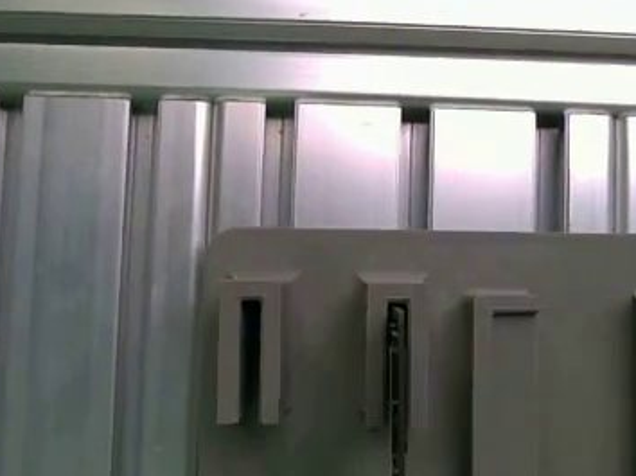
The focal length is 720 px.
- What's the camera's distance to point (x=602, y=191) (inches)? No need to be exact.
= 8
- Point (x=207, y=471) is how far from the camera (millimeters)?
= 194
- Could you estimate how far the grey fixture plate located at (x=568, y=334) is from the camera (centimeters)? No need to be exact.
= 19
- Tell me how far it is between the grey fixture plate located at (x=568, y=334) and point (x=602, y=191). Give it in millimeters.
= 43
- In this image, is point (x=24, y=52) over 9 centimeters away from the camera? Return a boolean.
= True
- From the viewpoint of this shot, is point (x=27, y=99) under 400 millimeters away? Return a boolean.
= True
